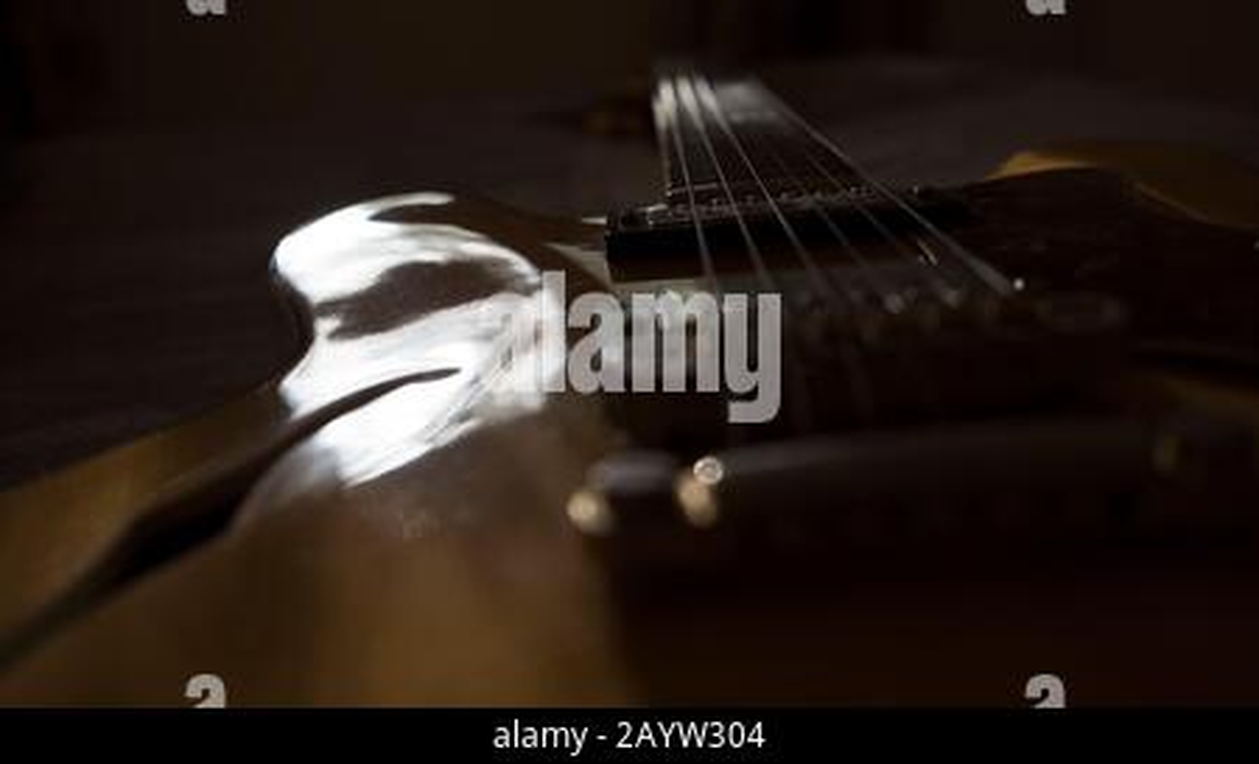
I'd like the distance from the camera to the fretboard located at (737,144). Roughly is fine. -> 19 in
